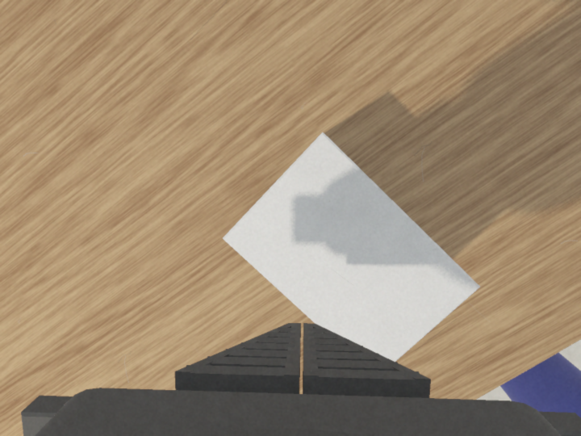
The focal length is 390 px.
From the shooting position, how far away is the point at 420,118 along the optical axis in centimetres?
23.5

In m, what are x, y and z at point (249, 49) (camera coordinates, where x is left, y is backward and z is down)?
(0.024, -0.233, -0.101)

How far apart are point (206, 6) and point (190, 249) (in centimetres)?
14.9

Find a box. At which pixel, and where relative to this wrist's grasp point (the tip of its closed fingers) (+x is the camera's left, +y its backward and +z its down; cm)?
[349, 254], offset (-2.1, -3.9, -2.0)

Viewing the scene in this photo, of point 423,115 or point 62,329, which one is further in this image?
point 62,329

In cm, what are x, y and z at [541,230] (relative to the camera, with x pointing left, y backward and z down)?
(-15.7, -24.4, 0.8)

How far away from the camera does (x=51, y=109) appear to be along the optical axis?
0.245m

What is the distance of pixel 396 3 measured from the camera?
0.224 m

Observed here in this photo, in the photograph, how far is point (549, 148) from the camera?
23.5 cm

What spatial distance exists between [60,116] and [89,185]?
4.6 cm

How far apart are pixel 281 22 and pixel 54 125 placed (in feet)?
0.512

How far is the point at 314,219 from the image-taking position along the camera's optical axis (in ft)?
0.533

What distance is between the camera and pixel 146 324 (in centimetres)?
26.9

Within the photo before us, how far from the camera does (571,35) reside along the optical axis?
22.3 centimetres

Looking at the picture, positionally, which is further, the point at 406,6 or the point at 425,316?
the point at 406,6

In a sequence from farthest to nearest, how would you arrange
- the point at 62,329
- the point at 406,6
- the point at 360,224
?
the point at 62,329 → the point at 406,6 → the point at 360,224

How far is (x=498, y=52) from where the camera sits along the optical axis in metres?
0.226

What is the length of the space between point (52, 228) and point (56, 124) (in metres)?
0.068
